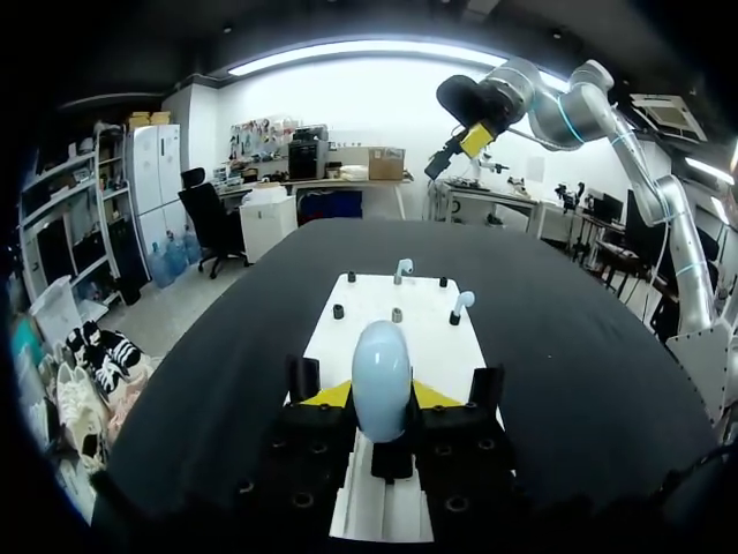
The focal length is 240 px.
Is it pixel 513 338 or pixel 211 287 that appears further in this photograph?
pixel 211 287

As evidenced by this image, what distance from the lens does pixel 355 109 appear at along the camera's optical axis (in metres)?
2.391

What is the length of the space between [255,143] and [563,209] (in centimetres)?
408.8

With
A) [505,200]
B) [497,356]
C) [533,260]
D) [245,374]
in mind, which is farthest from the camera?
[505,200]

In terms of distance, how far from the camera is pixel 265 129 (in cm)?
246.8

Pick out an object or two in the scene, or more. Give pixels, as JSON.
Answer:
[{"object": "pale blue case", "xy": [382, 367]}]

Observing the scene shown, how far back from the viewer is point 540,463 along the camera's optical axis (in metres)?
0.113

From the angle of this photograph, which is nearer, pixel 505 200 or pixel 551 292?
pixel 551 292

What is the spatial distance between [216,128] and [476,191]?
3.757 metres

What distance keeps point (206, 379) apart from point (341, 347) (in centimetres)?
13.6

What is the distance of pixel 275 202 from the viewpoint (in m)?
1.874

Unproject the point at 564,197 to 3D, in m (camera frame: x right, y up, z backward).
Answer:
(2.203, 1.143, -2.248)

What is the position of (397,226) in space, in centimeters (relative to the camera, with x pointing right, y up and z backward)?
(2.8, 15.9, -59.4)

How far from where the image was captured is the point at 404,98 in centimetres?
230.7

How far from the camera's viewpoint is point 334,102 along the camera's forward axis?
92.20 inches

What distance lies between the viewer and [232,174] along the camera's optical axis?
2.642m

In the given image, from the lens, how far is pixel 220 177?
2.616 metres

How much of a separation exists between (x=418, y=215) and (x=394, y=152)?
1036 millimetres
